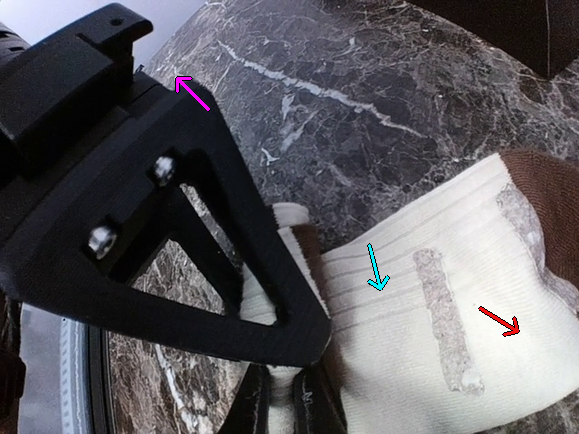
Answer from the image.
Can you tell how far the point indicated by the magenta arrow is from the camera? about 0.330 m
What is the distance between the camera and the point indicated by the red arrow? about 0.065 m
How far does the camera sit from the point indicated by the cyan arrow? about 0.099 m
